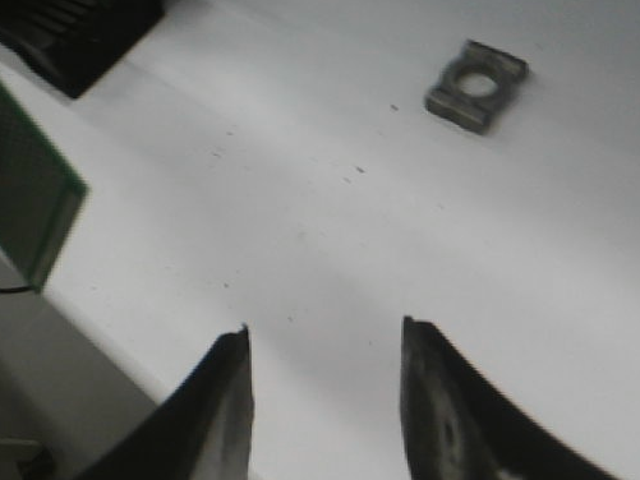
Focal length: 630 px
- What distance is the spot at (353, 419) from the camera at?
Options: 0.30 m | 0.16 m | 0.09 m
- 0.30 m
- Is the camera more than 0.2 m away from the spot at (248, 312)?
Options: Yes | No
- Yes
- What depth would a depth sensor at the camera report for the spot at (631, 137)?
Options: 0.34 m | 0.64 m
- 0.34 m
- I'm trying to figure out if the spot at (84, 410) or the spot at (501, 9) is closer to the camera. Which?
Options: the spot at (501, 9) | the spot at (84, 410)
- the spot at (501, 9)
- So how far away from us is the spot at (175, 412) in this picture?
Options: 0.09 m | 0.15 m | 0.05 m
- 0.09 m
- From the spot at (507, 218), how far is the spot at (175, 412)?
Options: 0.27 m | 0.67 m | 0.43 m
- 0.27 m
- If I'm looking through this camera, how far away is the spot at (507, 218)?
Options: 0.23 m | 0.15 m | 0.33 m | 0.49 m
- 0.33 m
